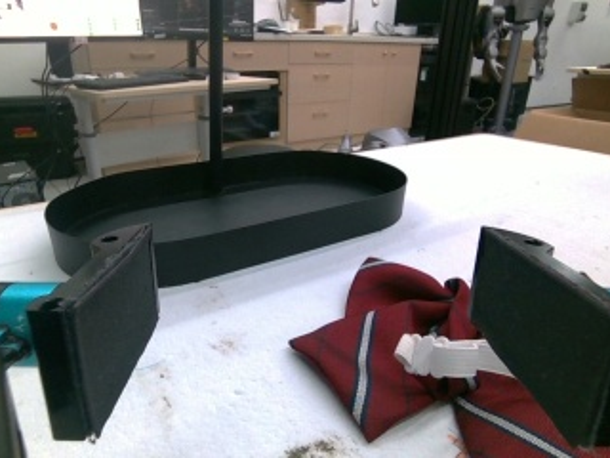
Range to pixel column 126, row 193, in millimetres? I'd estimate 355 mm.
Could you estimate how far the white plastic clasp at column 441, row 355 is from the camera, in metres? The camera is 0.16 m from the white plastic clasp at column 441, row 355.
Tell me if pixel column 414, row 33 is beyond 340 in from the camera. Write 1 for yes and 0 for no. 0
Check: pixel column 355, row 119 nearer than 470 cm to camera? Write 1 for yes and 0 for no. 1
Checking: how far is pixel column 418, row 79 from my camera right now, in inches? Its depth is about 153 in.
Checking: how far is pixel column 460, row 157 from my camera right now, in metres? That's 0.57 m.
